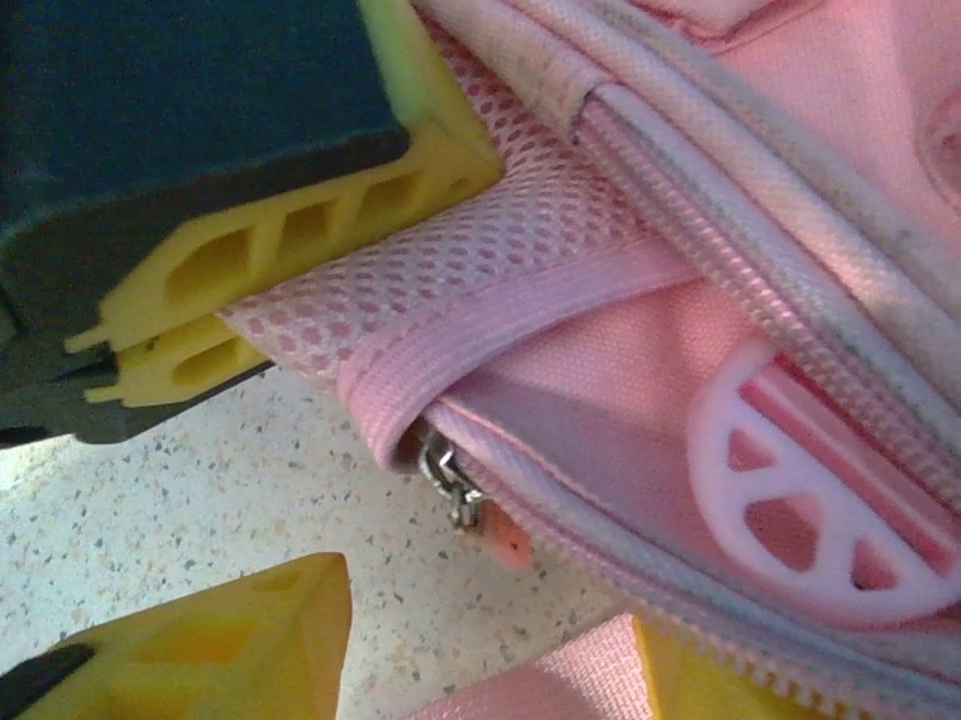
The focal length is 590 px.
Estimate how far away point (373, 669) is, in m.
0.140
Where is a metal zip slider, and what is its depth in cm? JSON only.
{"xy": [436, 456], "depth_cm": 6.9}
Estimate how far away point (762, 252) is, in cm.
6.7
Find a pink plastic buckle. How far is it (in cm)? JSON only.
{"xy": [808, 509], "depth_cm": 6.7}
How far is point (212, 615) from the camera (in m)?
0.071
